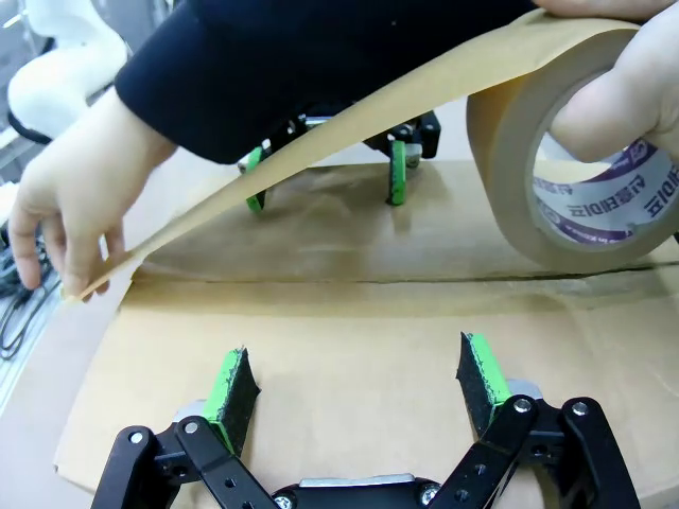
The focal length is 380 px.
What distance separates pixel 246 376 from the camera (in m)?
0.131

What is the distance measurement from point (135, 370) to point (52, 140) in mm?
569

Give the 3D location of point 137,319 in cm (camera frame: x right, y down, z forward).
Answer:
(-10.0, 2.8, 17.2)

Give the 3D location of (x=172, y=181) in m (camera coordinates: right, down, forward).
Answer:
(-0.246, -0.119, 0.523)

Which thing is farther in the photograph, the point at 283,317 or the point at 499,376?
the point at 283,317

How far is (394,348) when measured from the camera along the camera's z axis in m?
0.160

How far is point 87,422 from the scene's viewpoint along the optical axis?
0.130 meters

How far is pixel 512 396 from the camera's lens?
0.323 ft

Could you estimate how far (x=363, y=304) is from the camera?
19.3 cm

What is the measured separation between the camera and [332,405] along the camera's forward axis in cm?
14.2

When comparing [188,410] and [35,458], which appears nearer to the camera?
[188,410]

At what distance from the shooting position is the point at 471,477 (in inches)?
2.89

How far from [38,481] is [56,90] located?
53.4 centimetres

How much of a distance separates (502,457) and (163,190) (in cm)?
53.7

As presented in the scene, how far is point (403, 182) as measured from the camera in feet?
0.783

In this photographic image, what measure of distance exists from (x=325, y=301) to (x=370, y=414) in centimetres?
7.3
